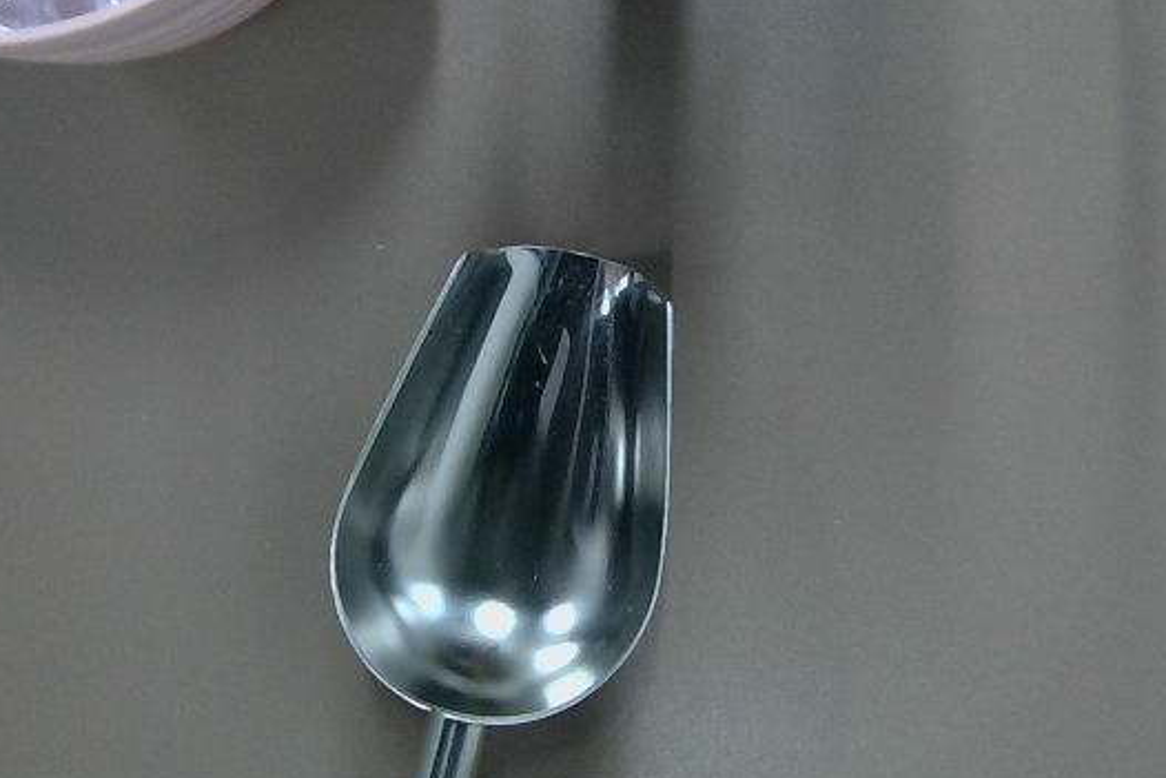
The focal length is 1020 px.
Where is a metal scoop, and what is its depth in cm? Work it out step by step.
Location: (502, 519)
Opposite edges: (333, 568), (655, 595)
Size in the image = sqrt((655 - 333)^2 + (595 - 568)^2) = 323 px
Physical size ≈ 9.4 cm
Distance from the camera = focal length * physical size / size in the image = 1020 * 9.4 / 323 = 29.7 cm
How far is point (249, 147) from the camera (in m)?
0.344
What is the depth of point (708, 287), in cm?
33.2
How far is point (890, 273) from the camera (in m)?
0.328
